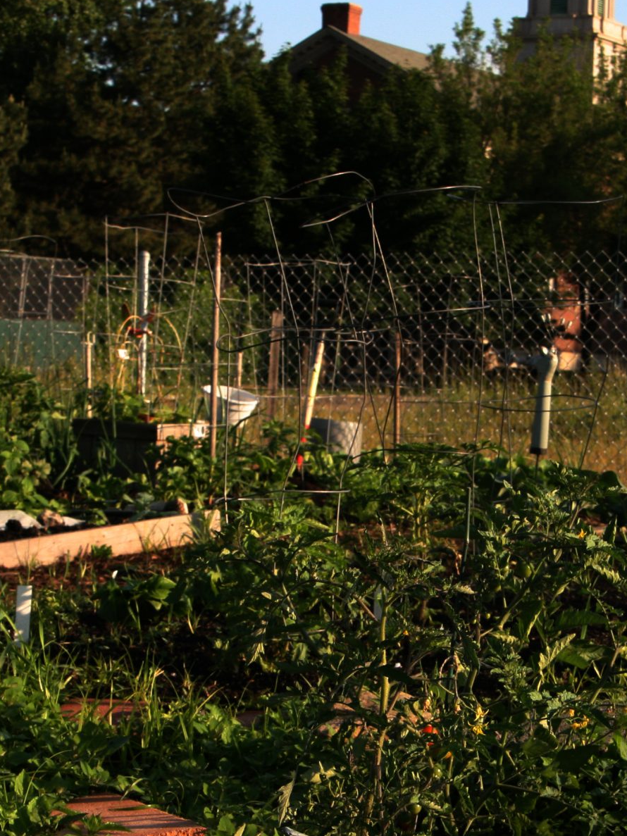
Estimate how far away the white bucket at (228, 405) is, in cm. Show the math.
Opposite edges: (203, 398), (260, 398)
Real span: about 39.2 cm
Apparent span = 260 - 203 = 57 px
Focal length: about 1330 px
Distance from the camera = focal length * real span / apparent span = 1330 * 39.2 / 57 = 914.7 cm
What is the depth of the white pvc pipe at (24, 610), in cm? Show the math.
Opposite edges: (24, 583), (21, 644)
Real span: about 19.6 cm
Apparent span = sqrt((24 - 21)^2 + (644 - 583)^2) = 61 px
Distance from the camera = focal length * real span / apparent span = 1330 * 19.6 / 61 = 427.3 cm
